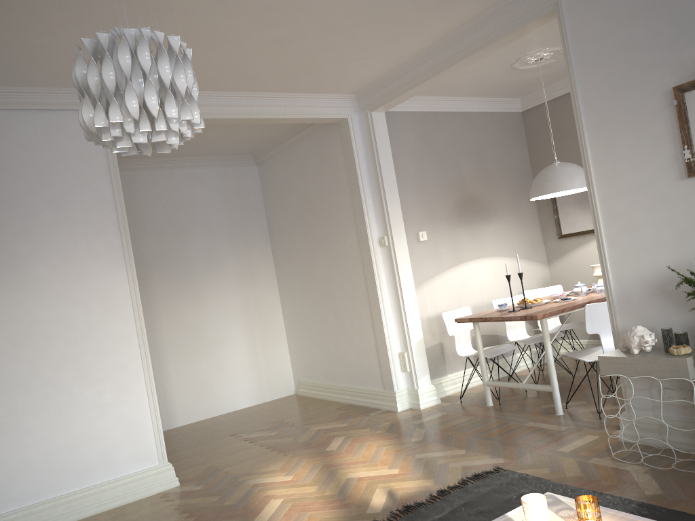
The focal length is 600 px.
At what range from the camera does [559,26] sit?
141 inches

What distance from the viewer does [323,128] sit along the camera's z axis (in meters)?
5.67

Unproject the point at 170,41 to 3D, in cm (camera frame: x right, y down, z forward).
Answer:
(-51, -66, 174)

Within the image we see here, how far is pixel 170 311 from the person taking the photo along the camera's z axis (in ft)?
20.6

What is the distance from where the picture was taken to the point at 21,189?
3.88 meters

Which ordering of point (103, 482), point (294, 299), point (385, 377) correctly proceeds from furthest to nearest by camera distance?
point (294, 299), point (385, 377), point (103, 482)

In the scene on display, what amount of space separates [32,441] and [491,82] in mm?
4703

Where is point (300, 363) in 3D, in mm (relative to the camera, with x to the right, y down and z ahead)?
(-529, 1054, 6750)

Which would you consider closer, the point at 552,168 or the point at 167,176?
the point at 552,168

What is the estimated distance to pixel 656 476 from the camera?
2.99 metres

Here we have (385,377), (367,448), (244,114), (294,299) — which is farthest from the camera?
(294,299)

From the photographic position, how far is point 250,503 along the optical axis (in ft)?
11.8

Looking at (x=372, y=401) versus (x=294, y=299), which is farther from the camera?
(x=294, y=299)

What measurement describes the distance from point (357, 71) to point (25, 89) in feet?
7.59

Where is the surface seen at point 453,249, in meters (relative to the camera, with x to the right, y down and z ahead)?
(1.02, -0.19, 5.80)

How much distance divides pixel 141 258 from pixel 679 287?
489cm

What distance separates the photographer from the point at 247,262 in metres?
6.79

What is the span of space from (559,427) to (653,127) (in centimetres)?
201

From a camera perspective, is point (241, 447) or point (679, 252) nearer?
point (679, 252)

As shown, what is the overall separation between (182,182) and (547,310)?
404 centimetres

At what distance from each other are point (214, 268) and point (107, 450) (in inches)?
112

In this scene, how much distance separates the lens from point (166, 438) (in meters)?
5.75

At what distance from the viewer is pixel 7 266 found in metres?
3.80
